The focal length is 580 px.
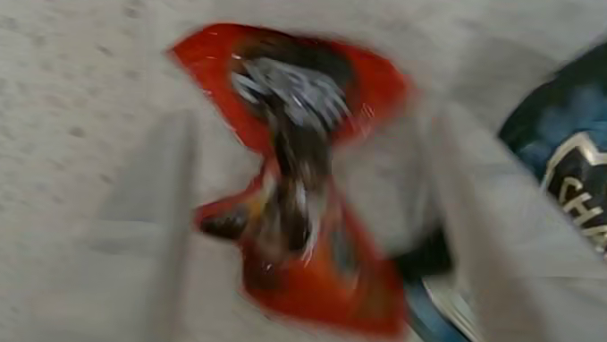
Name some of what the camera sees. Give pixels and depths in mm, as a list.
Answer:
- crumpled red sachet (306, 189): 139 mm

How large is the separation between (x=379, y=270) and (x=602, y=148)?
0.058 meters

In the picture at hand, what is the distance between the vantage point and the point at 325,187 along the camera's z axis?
5.52 inches

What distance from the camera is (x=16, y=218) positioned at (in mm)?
171

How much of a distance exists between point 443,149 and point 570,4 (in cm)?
4.9

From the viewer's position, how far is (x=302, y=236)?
138 millimetres

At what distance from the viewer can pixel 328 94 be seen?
14.0 centimetres

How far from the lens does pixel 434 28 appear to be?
5.72 inches

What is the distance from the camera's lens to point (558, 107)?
0.139 m

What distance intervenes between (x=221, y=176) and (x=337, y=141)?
3.7cm

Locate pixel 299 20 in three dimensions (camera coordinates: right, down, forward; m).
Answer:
(-0.001, -0.039, 0.149)

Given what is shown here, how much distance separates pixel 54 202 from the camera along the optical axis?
0.169m

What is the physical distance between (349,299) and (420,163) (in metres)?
0.040

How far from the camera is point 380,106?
0.142 metres

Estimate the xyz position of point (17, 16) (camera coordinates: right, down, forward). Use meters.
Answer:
(-0.081, -0.044, 0.158)
